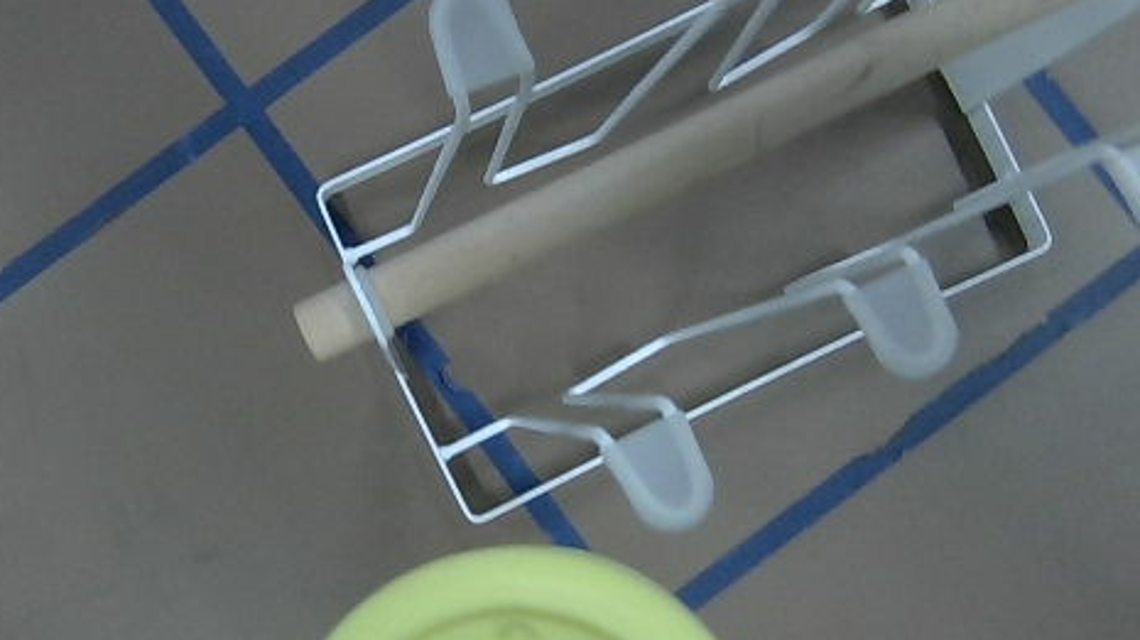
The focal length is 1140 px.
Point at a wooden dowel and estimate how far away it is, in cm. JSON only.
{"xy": [780, 106], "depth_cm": 23.7}
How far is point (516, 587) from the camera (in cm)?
13.8
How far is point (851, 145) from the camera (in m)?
0.408
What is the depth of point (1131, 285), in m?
0.407
